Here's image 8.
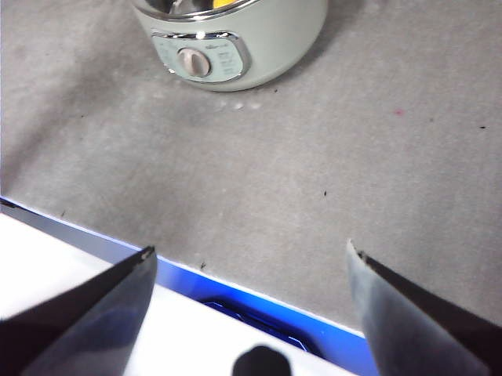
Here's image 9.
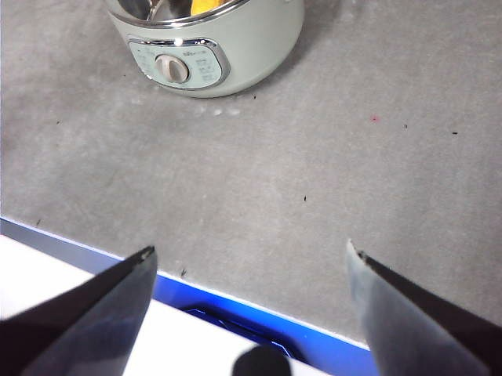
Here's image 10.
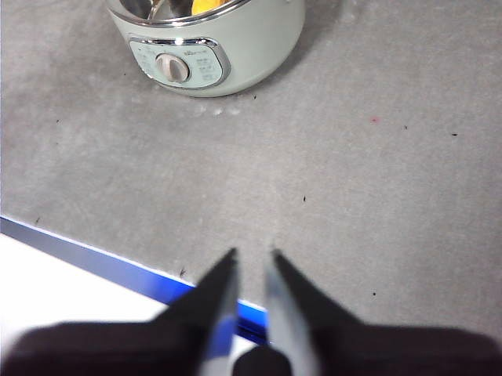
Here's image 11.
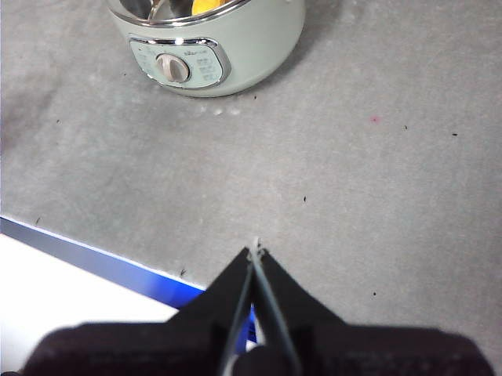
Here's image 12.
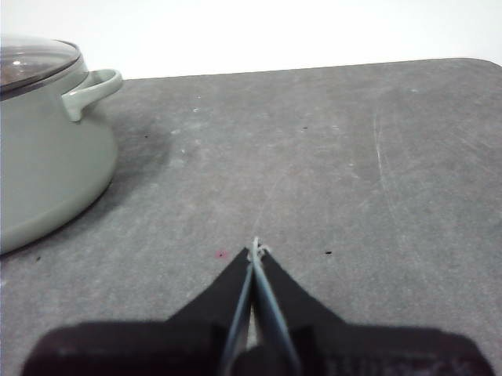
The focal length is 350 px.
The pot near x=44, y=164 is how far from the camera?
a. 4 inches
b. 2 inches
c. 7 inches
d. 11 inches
d.
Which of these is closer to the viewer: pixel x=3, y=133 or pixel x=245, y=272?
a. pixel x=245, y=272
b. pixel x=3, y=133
a.
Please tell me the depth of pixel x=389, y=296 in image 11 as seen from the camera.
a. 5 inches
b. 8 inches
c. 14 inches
c.
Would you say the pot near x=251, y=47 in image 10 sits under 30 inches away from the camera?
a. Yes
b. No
a.
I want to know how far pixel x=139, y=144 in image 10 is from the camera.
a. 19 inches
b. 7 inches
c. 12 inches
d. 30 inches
a.
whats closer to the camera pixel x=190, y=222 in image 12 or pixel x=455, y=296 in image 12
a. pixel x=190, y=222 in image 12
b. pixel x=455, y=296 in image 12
b.
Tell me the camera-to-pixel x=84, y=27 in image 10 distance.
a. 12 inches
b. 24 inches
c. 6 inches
b.
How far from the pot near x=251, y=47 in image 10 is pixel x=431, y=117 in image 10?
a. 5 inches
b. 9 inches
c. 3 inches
b.
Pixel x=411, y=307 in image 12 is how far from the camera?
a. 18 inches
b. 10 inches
b.
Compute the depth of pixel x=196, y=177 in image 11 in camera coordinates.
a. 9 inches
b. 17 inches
b.
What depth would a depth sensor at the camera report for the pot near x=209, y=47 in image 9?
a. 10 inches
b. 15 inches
b.
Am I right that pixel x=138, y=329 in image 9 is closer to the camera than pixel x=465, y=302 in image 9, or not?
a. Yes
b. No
a.
